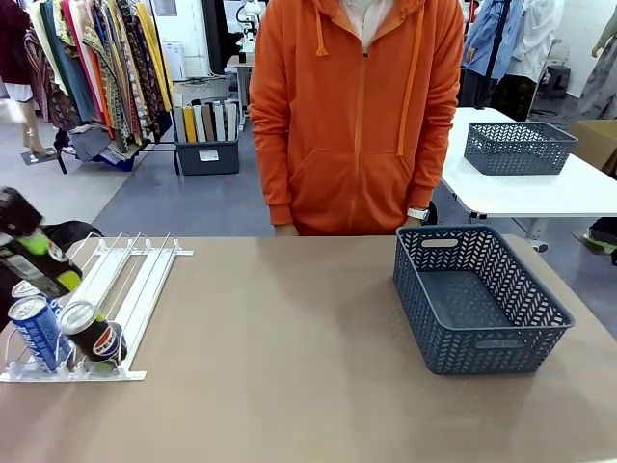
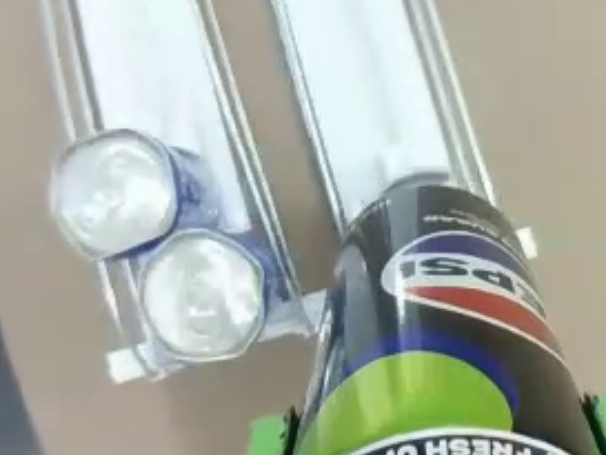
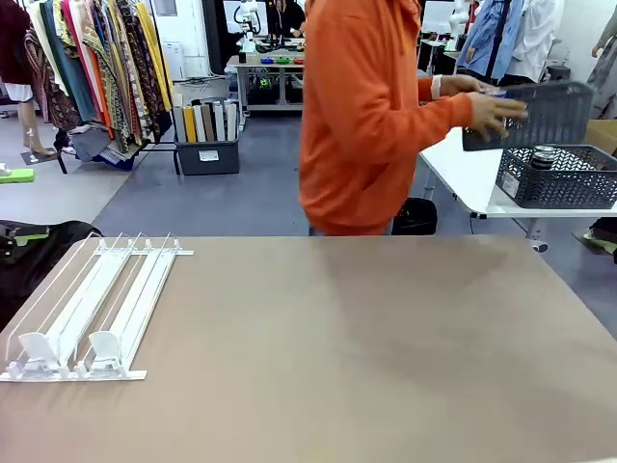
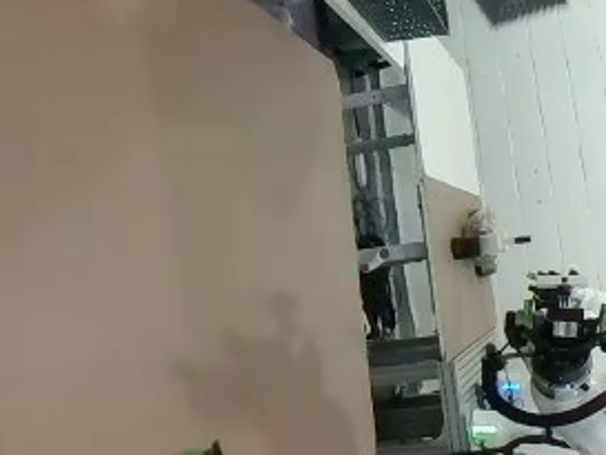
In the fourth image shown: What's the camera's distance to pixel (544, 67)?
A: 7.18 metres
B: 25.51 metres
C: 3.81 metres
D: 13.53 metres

C

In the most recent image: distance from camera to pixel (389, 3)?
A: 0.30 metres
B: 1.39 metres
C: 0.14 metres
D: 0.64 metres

B

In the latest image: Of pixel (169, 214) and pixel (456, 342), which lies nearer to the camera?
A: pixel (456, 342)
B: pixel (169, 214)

B

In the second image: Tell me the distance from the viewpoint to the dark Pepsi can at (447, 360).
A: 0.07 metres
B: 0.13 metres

B

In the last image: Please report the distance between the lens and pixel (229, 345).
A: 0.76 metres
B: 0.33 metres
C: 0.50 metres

A

